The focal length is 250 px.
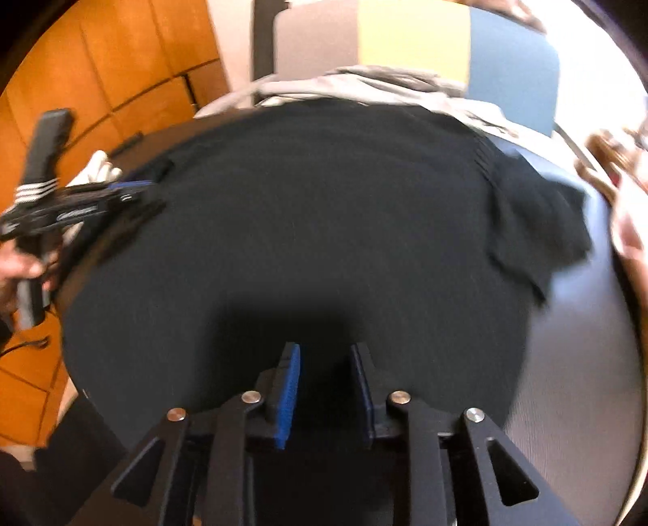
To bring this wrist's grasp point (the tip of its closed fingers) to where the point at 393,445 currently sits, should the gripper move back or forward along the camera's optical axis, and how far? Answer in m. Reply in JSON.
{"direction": "back", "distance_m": 0.067}

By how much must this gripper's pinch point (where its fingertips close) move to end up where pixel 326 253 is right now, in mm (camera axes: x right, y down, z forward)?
(2, -56, 53)

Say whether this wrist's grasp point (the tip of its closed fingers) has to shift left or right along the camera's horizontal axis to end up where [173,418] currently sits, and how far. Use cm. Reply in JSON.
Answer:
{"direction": "left", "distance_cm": 5.0}

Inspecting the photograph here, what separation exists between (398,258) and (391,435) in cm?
13.5

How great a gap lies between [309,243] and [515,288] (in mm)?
173

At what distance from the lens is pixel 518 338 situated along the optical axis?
136 mm

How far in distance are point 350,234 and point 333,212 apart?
1.15 inches

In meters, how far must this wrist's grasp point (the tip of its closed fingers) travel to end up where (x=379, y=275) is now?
0.068

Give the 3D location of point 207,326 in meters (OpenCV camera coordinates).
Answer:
(-0.079, 0.032, 0.156)

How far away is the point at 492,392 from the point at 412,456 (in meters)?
0.115

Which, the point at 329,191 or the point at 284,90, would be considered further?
the point at 284,90

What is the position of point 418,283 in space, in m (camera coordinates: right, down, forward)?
(0.067, 0.002, 0.165)

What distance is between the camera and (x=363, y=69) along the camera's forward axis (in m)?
0.636

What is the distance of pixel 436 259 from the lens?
0.575ft

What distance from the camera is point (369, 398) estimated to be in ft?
0.251

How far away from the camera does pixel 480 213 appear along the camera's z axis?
0.652 ft

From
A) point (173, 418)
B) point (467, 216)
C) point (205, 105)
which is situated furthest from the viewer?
point (205, 105)

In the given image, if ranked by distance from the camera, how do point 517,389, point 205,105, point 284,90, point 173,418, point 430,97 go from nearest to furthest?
point 173,418
point 517,389
point 430,97
point 284,90
point 205,105

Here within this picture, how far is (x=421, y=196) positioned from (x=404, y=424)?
0.651ft

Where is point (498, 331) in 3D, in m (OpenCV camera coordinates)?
(0.124, 0.036, 0.141)

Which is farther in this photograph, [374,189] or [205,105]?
[205,105]

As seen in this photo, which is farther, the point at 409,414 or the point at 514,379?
the point at 514,379

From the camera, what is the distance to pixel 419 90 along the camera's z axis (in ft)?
1.845

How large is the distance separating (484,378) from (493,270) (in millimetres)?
89

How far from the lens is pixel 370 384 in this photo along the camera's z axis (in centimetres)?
8.3

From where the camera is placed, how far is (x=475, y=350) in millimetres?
136

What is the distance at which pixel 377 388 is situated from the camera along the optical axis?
0.267 feet
